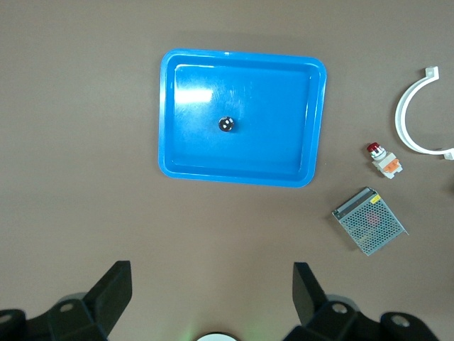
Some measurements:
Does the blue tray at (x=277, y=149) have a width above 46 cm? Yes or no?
No.
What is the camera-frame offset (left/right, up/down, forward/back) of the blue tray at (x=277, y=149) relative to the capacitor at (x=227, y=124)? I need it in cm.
right by 10.8; down by 4.5; forward by 5.1
